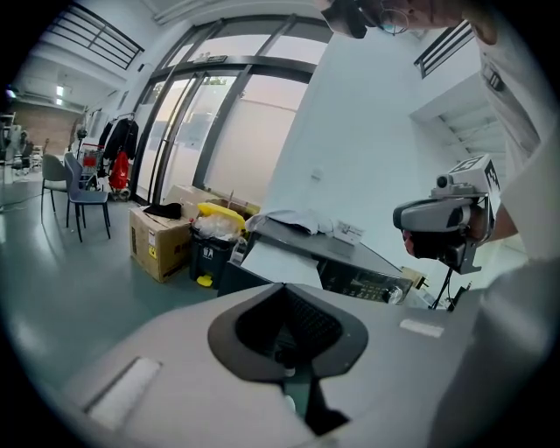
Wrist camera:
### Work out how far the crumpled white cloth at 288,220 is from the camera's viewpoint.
19.4 inches

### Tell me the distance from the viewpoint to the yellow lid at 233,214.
35.2 inches

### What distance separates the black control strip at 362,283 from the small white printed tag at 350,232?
11.7 inches

